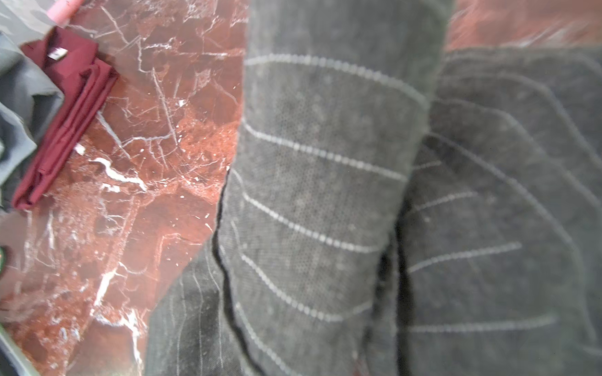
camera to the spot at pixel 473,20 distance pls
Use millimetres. 240 mm
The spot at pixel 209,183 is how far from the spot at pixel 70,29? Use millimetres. 450 mm
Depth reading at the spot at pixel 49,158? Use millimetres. 316 mm
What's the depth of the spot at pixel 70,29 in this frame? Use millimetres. 416 mm
